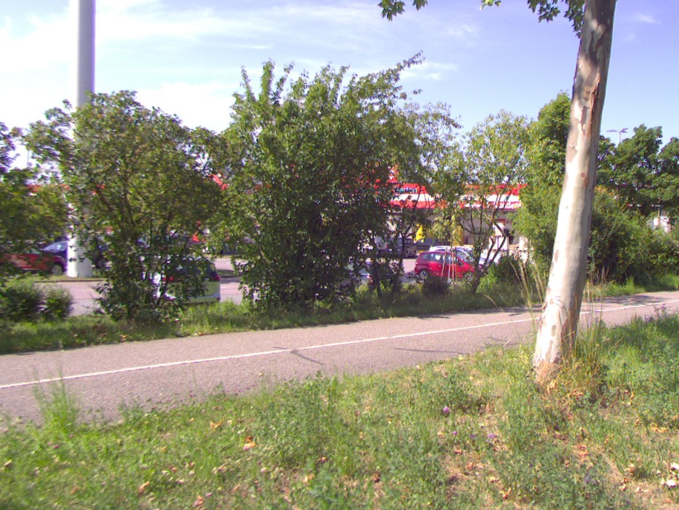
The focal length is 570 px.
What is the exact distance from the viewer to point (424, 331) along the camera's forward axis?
30.8 ft

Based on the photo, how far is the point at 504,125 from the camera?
48.1ft

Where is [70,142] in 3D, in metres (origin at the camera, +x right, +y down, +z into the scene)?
(-4.28, -1.74, 9.84)

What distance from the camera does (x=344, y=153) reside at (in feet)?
38.5

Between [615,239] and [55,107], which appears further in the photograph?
[615,239]

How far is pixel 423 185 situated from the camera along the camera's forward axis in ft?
43.5

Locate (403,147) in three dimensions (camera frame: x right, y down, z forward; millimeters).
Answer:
(1518, -2425, 13315)

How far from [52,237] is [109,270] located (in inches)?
40.6

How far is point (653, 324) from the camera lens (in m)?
8.67

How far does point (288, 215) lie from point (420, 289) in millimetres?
4161

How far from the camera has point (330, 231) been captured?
12.5m

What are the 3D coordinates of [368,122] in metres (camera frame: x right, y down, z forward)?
(0.67, -2.79, 12.54)

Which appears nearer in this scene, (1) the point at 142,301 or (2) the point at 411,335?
(2) the point at 411,335

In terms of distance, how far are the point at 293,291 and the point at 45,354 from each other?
5107 mm

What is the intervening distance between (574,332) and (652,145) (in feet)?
92.8

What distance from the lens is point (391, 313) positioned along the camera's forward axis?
11.4 meters

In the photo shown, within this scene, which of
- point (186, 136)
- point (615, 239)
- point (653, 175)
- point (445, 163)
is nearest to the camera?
point (186, 136)

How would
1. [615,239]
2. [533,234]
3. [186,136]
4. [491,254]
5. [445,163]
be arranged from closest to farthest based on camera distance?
1. [186,136]
2. [445,163]
3. [491,254]
4. [615,239]
5. [533,234]

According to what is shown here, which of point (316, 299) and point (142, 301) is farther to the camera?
point (316, 299)

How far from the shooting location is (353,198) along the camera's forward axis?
12705mm

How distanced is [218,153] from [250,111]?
0.94 meters

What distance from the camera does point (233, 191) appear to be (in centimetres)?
1152

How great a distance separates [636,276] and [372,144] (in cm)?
1257
